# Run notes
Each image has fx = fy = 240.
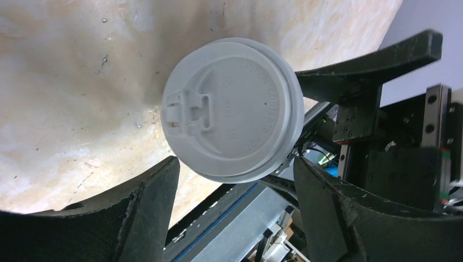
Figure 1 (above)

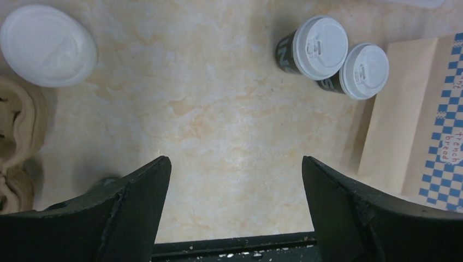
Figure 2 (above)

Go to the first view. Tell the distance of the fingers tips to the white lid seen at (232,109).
3.5 centimeters

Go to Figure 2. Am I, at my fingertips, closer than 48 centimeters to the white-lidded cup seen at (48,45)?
yes

